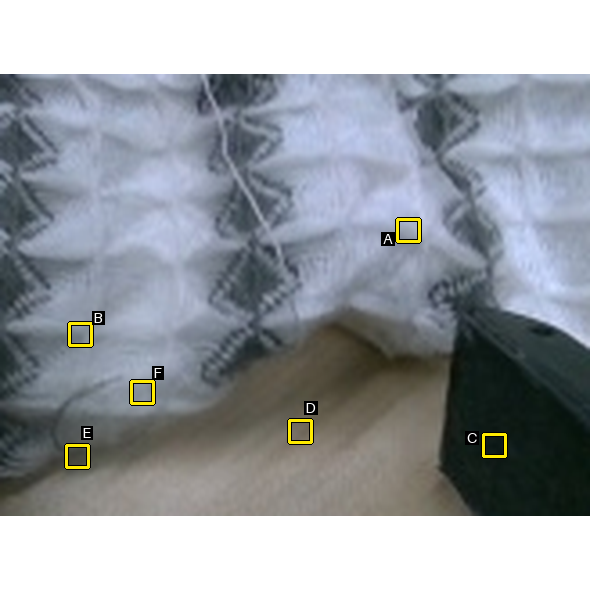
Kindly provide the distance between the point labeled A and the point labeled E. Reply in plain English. In the real scene, the point labeled A and the point labeled E are separated by 5.7 cm, point to point.
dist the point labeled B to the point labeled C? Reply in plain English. Between the point labeled B and the point labeled C, the distance is 5.3 cm.
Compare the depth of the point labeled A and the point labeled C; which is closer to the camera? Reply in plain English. Measured from the camera, the closer of the point labeled A and the point labeled C is the point labeled C.
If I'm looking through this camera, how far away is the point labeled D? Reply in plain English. From the lens, the point labeled D is about 11.8 cm away.
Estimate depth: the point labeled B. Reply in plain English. The photo places the point labeled B at a depth of 10.4 cm.
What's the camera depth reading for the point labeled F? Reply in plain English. The z-distance from the camera to the point labeled F is 10.5 cm.
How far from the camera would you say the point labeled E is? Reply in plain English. From where the picture was taken, the point labeled E is about 11.1 cm away.
